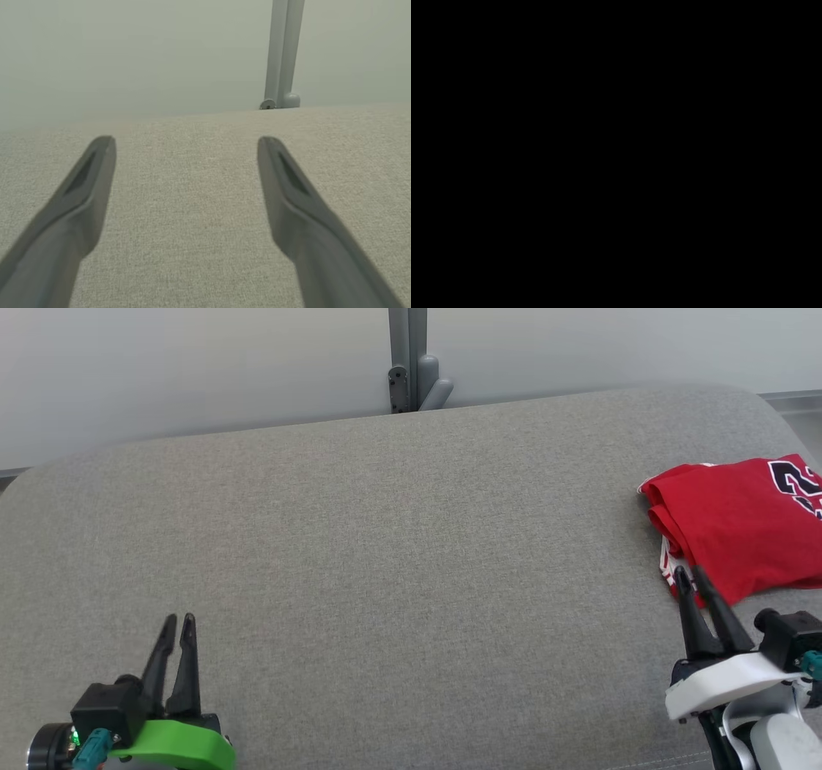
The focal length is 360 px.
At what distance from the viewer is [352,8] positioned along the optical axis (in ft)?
2.42

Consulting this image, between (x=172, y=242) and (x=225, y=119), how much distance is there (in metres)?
0.23

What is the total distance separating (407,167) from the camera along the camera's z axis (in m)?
0.38

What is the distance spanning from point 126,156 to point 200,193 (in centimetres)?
10.4

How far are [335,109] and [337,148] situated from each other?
121 millimetres

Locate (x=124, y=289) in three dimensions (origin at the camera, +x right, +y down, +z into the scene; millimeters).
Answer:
(-58, 98, 263)

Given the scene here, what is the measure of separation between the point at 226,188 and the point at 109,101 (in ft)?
1.63

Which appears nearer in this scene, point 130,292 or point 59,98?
point 130,292

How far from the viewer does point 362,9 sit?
0.74 m

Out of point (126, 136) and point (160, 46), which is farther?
point (160, 46)

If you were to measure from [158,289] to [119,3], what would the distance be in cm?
56.7

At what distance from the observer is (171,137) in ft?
1.43

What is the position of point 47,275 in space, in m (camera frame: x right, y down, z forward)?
(-0.029, 0.023, 0.066)

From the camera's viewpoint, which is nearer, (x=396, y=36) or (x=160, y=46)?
(x=160, y=46)

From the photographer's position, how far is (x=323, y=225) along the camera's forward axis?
0.255 feet

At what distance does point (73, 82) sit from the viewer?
2.394ft

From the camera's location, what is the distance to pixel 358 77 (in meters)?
0.83

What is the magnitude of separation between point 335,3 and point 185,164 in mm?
549

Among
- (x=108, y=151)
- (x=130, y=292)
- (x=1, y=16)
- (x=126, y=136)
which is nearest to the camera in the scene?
(x=108, y=151)

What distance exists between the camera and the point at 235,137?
434 mm

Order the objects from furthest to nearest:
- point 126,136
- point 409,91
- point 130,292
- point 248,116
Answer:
1. point 409,91
2. point 248,116
3. point 126,136
4. point 130,292

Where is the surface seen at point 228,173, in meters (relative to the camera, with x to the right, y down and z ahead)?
(0.024, 0.019, 0.370)

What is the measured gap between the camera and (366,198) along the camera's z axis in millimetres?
341
